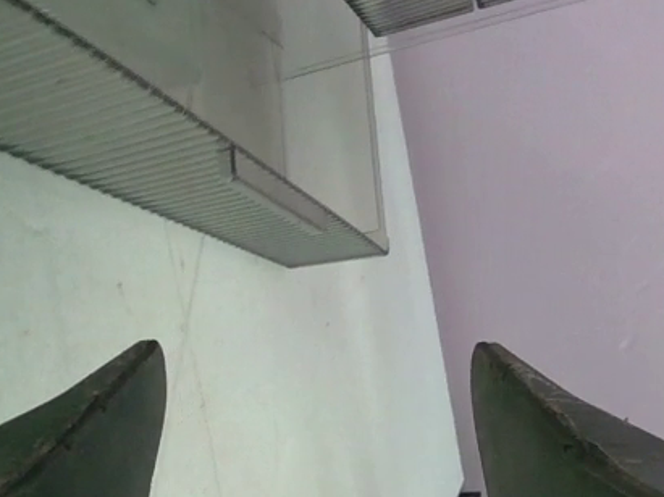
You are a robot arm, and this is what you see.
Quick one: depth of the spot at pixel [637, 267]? 0.640m
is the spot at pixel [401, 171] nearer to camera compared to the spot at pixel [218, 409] no
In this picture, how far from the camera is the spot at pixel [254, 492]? 0.270m
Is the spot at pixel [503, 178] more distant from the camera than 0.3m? yes
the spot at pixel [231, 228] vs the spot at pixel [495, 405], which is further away the spot at pixel [231, 228]
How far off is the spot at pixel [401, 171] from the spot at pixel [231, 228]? 0.370m
